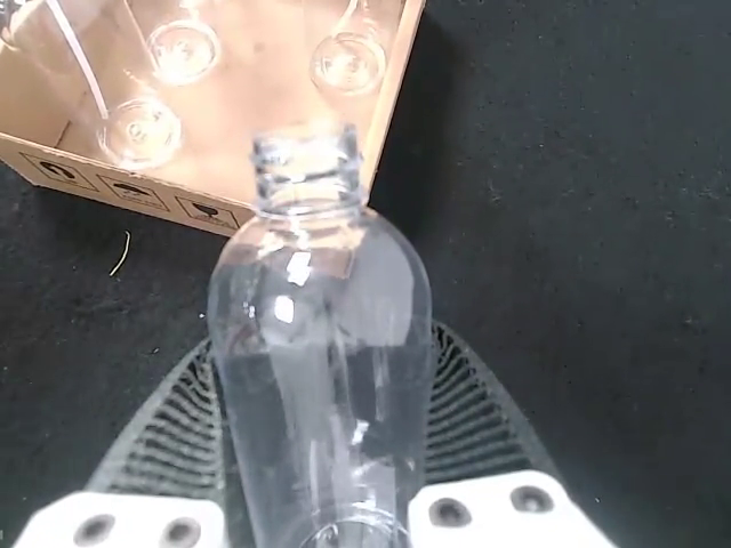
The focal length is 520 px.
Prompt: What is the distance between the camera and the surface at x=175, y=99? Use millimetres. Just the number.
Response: 252

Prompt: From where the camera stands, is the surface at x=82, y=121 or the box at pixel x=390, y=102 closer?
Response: box at pixel x=390, y=102

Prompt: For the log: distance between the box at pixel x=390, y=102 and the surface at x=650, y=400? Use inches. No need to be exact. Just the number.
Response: 6

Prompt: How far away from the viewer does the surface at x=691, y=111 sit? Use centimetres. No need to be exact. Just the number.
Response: 26

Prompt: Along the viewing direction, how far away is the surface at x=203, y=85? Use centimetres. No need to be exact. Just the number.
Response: 26

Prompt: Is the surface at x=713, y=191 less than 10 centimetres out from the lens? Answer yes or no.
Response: no

